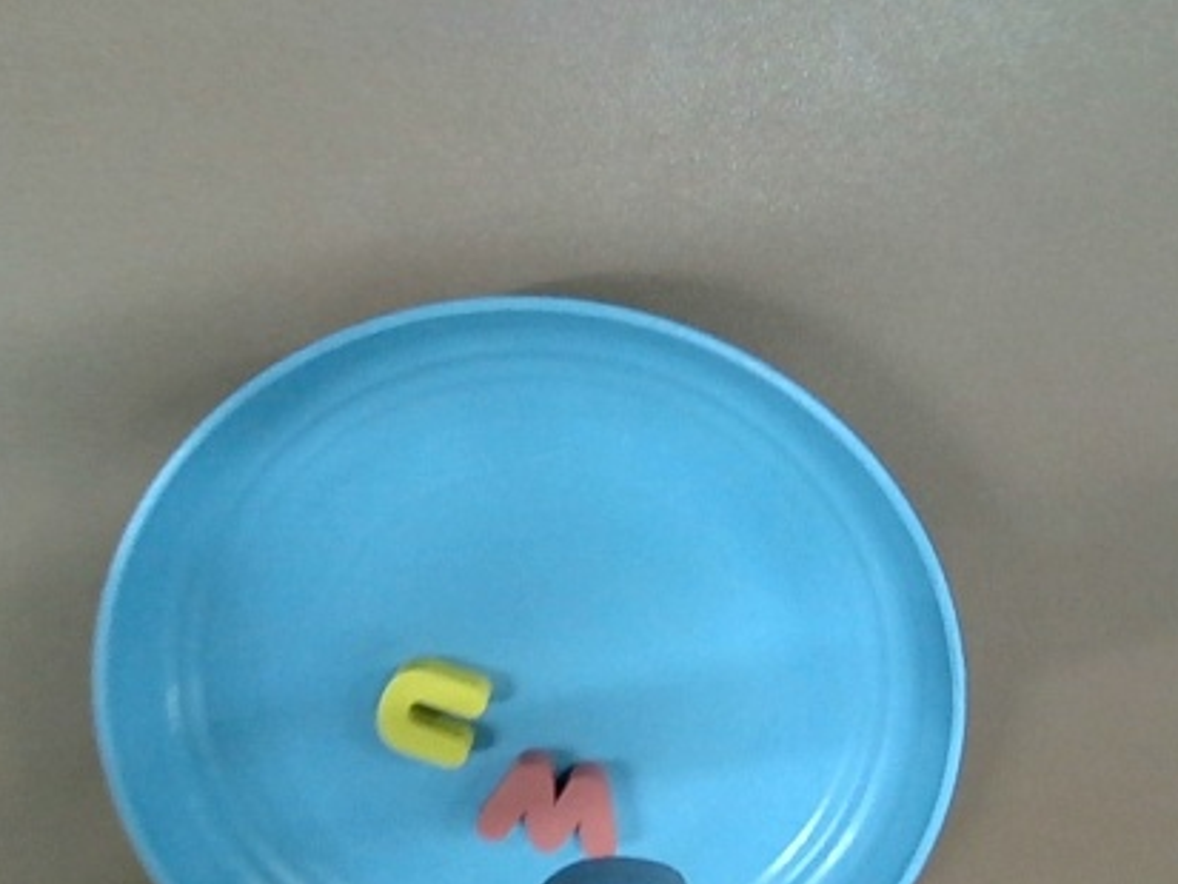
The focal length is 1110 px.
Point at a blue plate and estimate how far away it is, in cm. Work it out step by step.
Position in the image: (571, 500)
Edge pixels: (96, 680), (957, 631)
Span in pixels = √((957 − 96)² + (680 − 631)²) = 862 px
True span ≈ 19.2 cm
Depth = focal length × true span ÷ span in pixels = 1110 × 19.2 ÷ 862 = 24.7 cm
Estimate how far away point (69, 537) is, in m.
0.26
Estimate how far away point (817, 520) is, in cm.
25.2
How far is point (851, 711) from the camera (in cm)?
26.8
